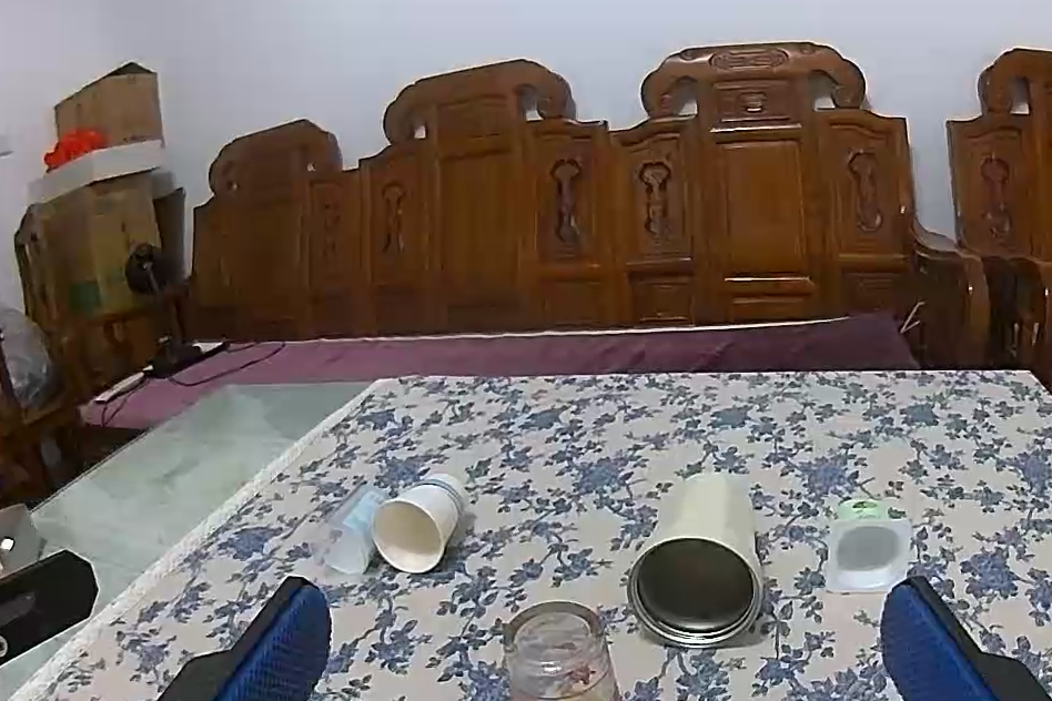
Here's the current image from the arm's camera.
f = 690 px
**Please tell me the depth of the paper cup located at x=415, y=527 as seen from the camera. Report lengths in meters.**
0.564 m

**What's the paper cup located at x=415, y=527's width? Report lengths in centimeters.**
6.4 cm

